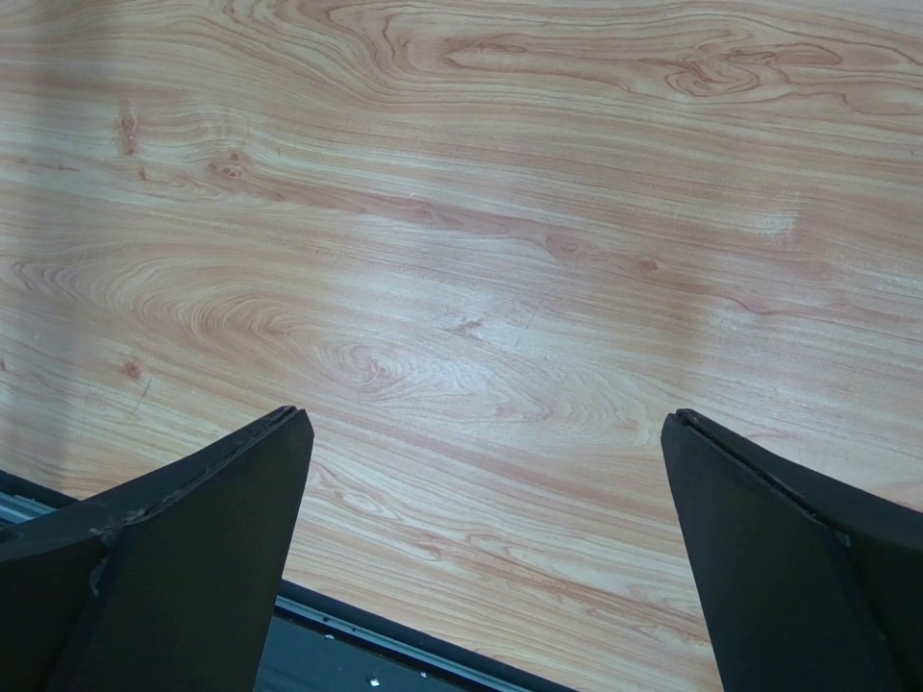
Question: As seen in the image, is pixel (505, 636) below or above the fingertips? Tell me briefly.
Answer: In the image, pixel (505, 636) is below the fingertips.

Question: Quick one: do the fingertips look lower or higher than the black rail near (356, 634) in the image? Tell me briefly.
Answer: The fingertips are higher in the image.

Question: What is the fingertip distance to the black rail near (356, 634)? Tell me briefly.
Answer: Straight-line range from the fingertips to the black rail near (356, 634): 33.9 centimetres.

